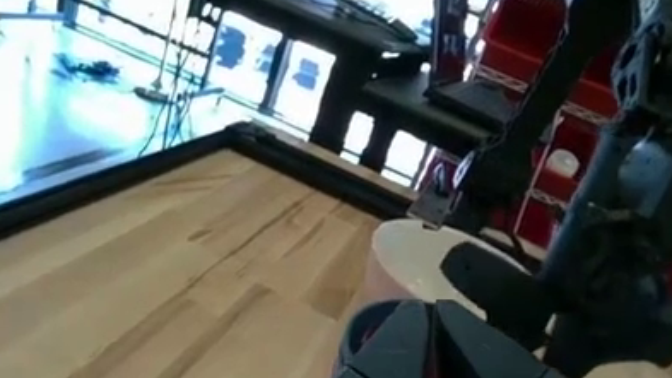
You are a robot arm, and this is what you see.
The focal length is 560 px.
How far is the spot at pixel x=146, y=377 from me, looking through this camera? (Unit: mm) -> The camera is 381 mm from the spot at pixel x=146, y=377.
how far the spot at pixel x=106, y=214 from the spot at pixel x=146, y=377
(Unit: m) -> It's about 0.216 m.
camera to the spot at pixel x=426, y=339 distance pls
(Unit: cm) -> Estimated at 8.3 cm.
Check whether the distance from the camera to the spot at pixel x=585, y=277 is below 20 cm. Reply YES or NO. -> NO.
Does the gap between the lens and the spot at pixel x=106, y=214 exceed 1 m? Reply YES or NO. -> NO.
